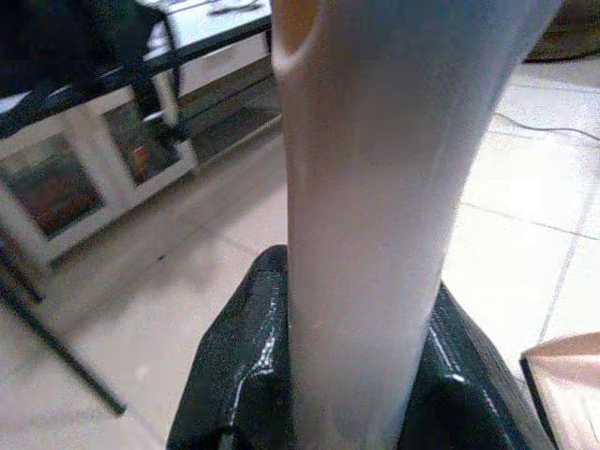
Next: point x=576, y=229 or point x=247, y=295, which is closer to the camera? point x=247, y=295
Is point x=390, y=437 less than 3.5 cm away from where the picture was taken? no
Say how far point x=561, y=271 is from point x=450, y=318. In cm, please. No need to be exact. approximately 107 cm
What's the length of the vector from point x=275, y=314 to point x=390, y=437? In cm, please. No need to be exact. approximately 3 cm
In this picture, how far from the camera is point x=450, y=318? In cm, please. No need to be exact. approximately 6 cm
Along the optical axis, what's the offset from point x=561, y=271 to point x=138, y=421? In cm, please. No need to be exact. approximately -13 cm
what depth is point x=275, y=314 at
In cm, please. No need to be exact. approximately 6 cm
